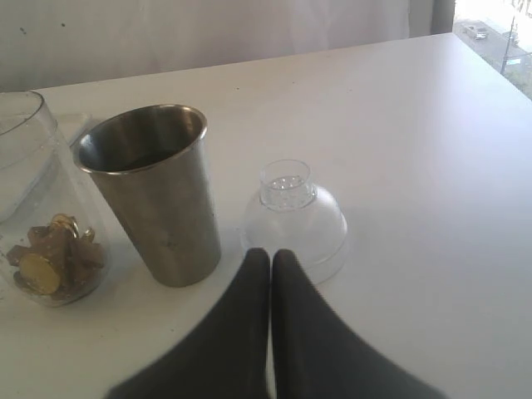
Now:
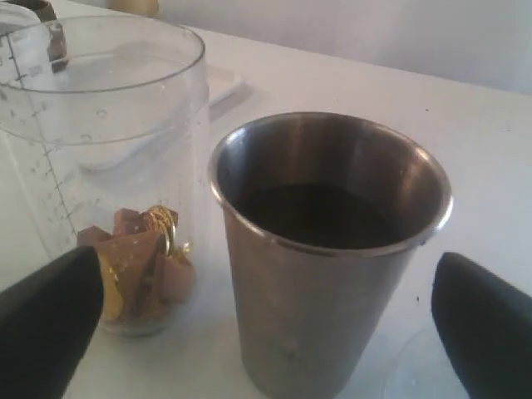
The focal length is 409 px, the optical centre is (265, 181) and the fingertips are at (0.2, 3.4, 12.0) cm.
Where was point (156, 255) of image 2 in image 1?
[68, 240]
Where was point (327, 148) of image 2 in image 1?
[141, 130]
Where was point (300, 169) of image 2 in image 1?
[134, 149]
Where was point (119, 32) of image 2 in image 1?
out of view
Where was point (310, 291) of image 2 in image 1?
[156, 194]
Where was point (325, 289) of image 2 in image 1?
[162, 189]
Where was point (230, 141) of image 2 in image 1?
[83, 143]
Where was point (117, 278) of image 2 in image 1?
[48, 260]
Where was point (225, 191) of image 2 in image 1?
[91, 167]
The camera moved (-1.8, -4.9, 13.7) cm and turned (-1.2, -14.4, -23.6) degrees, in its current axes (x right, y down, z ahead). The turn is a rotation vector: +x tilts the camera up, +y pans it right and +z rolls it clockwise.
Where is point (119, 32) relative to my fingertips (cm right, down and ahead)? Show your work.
Match in image 1: out of view, so can't triangulate
Estimated depth ≈ 20.9 cm
Right of the camera = (x - centre x) · depth / focal length = (119 - 265) · 20.9 / 409 = -7.5 cm
Down from the camera = (y - centre y) · depth / focal length = (32 - 181) · 20.9 / 409 = -7.6 cm
From the fingertips = (right, down, depth) - fingertips = (-7.5, -7.6, 20.9) - (0.2, 3.4, 12.0) = (-7.7, -11.0, 8.9) cm
Is that point where the fingertips would close? no
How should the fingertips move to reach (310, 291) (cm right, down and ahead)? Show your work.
Match in image 1: (156, 194)
Lens distortion: small
Without the rotation = (156, 194) rotated by (1.2, 14.4, 23.6) degrees = (264, 163)
Parallax in y = 163 - 291 = -128 px
Pixels from centre = 163 - 181 = -18 px
Depth = (focal length · move down - pixels from centre · move ahead) / parallax = (409 · (-4.9) - (-18) · 13.7) / (-128) = (-2004.1 - (-246.6)) / (-128) = -1757.5 / (-128) = 13.7 cm
Right of the camera = (x - centre x) · depth / focal length = (310 - 265) · 13.7 / 409 = 1.5 cm
Down from the camera = (y - centre y) · depth / focal length = (291 - 181) · 13.7 / 409 = 3.7 cm
From the fingertips = (right, down, depth) - fingertips = (1.5, 3.7, 13.7) - (0.2, 3.4, 12.0) = (1.3, 0.3, 1.7) cm
Is that point where the fingertips would close? maybe
